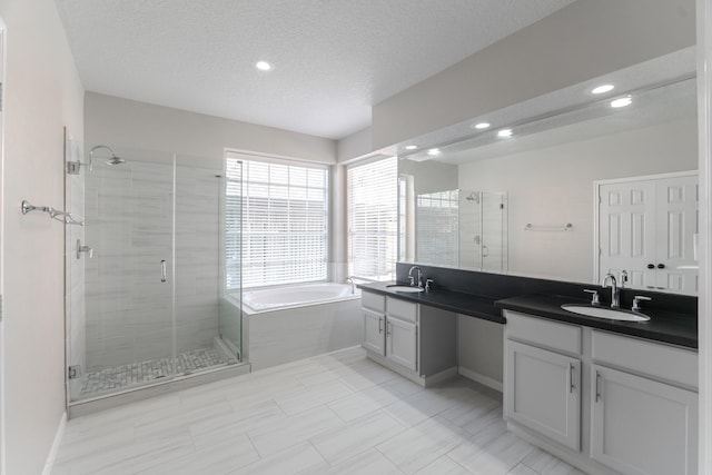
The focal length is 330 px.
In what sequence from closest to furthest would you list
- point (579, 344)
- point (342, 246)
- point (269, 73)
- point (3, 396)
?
point (3, 396) → point (579, 344) → point (269, 73) → point (342, 246)

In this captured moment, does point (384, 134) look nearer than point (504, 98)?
No

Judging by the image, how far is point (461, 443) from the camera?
7.05 feet

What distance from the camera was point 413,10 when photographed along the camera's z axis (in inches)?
80.6

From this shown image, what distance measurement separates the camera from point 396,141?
10.7ft

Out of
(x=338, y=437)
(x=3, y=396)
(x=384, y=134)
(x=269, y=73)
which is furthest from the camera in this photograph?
(x=384, y=134)

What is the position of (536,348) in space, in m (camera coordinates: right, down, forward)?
(1.13, 0.70, 2.06)

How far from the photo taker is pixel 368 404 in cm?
264

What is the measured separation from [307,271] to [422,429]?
2.91 m

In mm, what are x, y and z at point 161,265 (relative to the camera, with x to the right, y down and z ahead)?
(-1998, 286, 3395)

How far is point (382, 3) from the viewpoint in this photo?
6.53 feet

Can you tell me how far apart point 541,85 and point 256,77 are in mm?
2256

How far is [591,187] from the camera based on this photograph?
222 centimetres

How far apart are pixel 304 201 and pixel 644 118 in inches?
147

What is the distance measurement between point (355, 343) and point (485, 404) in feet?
5.53

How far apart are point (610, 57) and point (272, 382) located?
3.43 meters

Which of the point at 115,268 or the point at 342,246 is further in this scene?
the point at 342,246

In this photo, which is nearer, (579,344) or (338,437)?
(579,344)

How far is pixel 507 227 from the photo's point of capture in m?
2.70

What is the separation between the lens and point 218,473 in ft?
6.22

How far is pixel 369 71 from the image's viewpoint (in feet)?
9.15

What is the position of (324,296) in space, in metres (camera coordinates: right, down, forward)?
(-0.45, 0.83, 4.67)

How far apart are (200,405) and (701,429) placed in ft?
9.68
